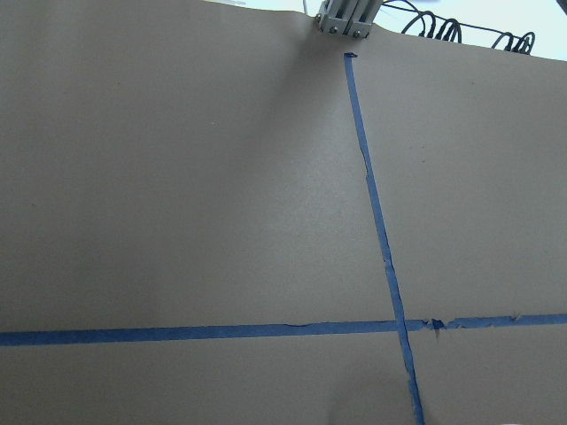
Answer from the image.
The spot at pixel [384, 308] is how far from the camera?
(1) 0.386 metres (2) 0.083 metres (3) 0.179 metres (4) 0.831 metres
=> 1
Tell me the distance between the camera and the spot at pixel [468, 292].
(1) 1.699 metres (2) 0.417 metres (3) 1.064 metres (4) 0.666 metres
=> 2
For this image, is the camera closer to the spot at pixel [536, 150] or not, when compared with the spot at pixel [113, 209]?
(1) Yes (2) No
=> 2
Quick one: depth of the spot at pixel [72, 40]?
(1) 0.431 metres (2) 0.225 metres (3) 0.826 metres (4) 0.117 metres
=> 1
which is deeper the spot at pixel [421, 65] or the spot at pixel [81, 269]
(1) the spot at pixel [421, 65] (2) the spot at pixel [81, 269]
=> 1
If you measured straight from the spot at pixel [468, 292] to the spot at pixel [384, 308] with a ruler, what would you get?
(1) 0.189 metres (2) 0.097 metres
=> 2
